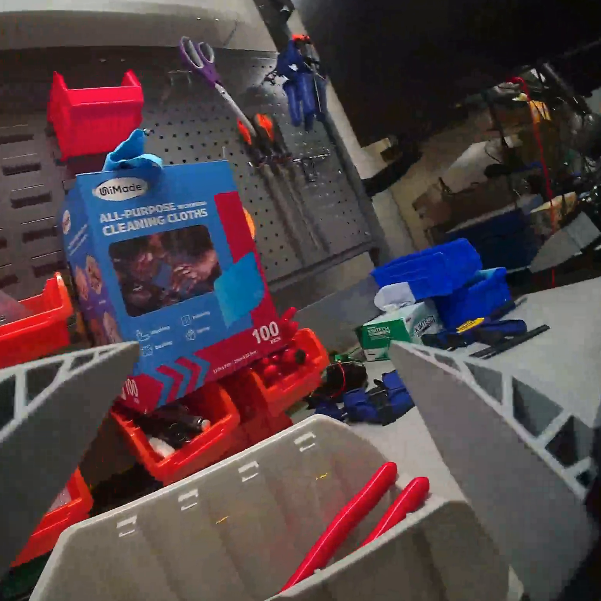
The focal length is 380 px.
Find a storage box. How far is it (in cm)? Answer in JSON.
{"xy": [406, 323], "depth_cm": 65.9}
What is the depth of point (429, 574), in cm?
13.3
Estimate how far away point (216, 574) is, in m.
0.226
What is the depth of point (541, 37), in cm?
53.4
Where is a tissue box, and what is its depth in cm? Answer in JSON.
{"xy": [158, 243], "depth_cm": 38.1}
